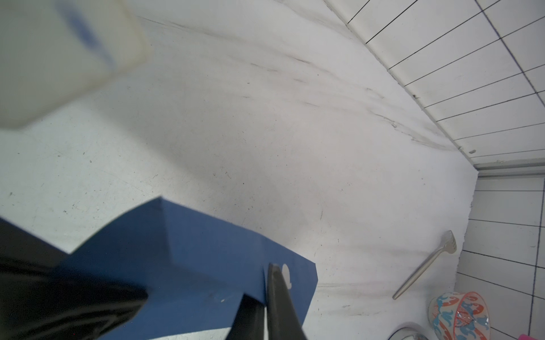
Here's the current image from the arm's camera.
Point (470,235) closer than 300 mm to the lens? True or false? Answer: false
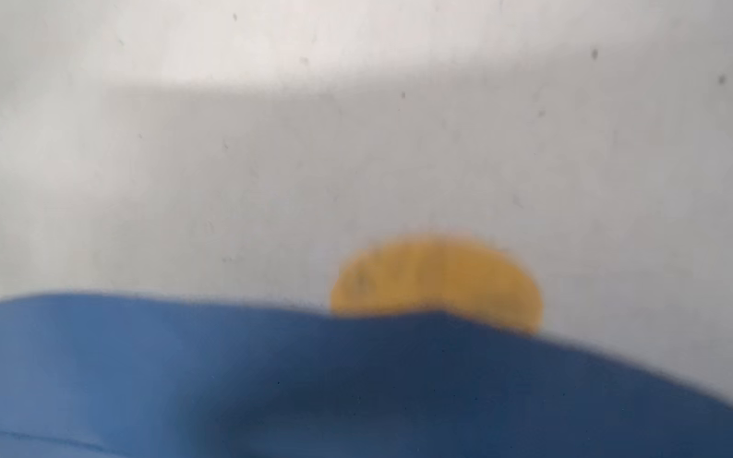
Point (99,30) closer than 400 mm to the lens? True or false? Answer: true
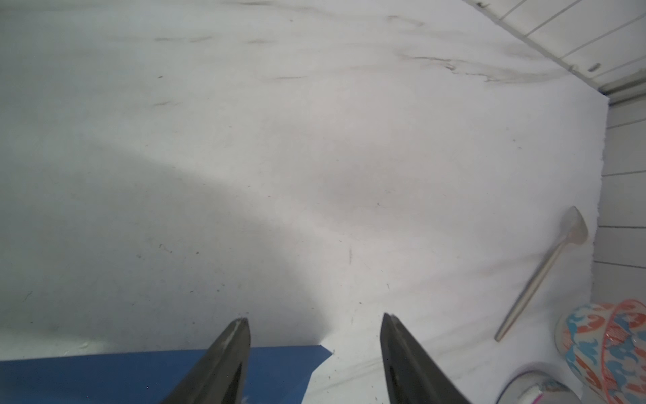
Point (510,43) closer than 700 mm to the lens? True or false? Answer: true
